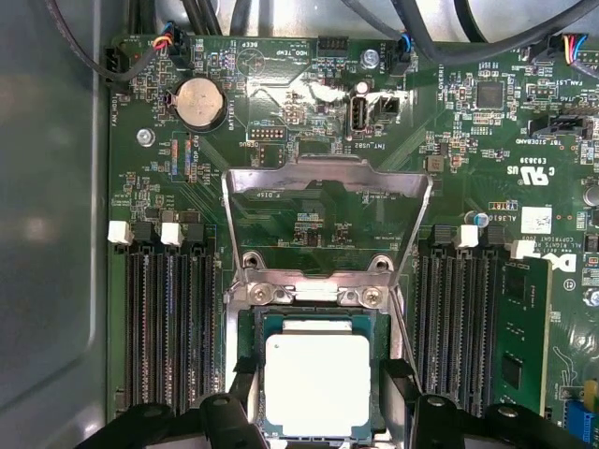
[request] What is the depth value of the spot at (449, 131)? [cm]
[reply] Approx. 15.9 cm.
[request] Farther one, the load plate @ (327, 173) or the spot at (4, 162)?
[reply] The load plate @ (327, 173).
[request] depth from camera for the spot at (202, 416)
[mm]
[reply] Approx. 100 mm.
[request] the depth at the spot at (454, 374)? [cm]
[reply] Approx. 16.0 cm.
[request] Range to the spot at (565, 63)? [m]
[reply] Approx. 0.143 m.
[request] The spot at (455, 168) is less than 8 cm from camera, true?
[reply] No.
